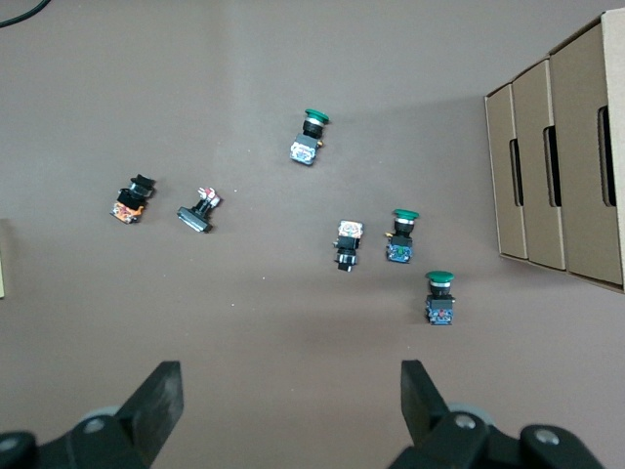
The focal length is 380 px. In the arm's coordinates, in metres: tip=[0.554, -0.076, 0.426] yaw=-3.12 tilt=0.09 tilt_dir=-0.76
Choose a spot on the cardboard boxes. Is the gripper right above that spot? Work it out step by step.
Cardboard boxes: at (562, 166)
Going straight down, the gripper lands at: (324, 260)
Offset right in the image ≈ 0.262 m
Offset up in the image ≈ 0.117 m
Image right, in the arm's axes = (cos(yaw), sin(yaw)) = (cos(-3.12), sin(-3.12)) = (-1.000, -0.022)
Image up, in the arm's axes = (-sin(yaw), cos(yaw)) = (0.022, -1.000)
Move = offset right · image right + offset up · image up = 0.262 · (-1.000, -0.022) + 0.117 · (0.022, -1.000) = (-0.259, -0.123) m
New position = tip + move = (0.554, -0.076) + (-0.259, -0.123) = (0.295, -0.199) m
Length of the move = √((-0.259)² + (-0.123)²) = 0.287 m
Lined up (within 0.02 m)? 0.287 ≥ 0.02, so no
